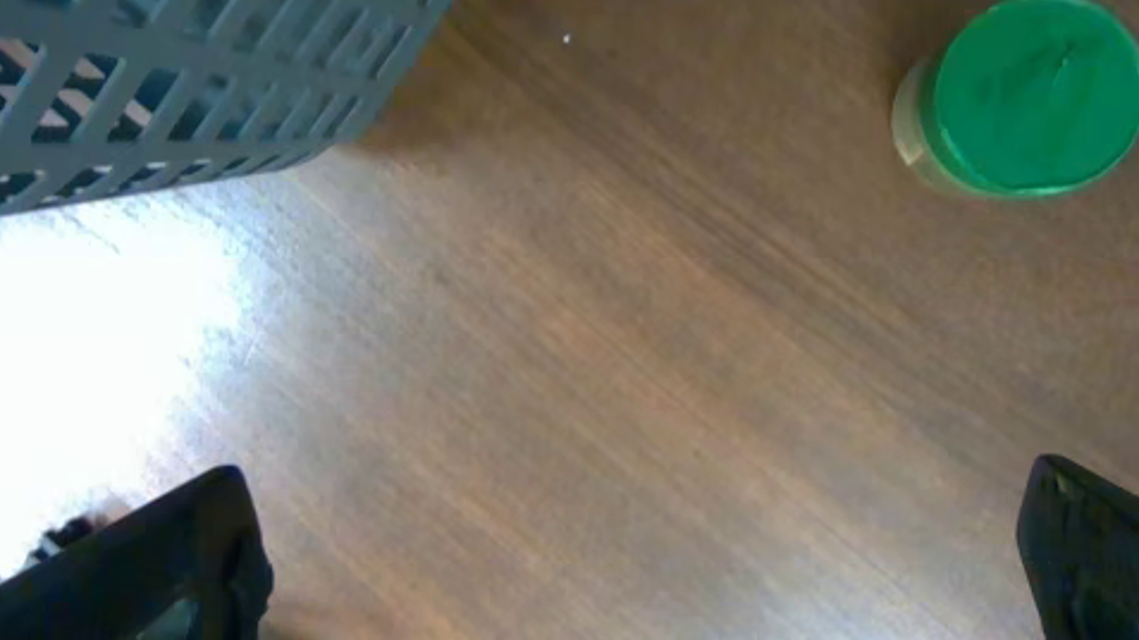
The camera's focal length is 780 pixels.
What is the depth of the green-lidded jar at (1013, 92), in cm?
25.6
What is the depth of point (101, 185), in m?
0.222
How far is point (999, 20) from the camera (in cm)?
25.2
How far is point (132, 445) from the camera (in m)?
0.405
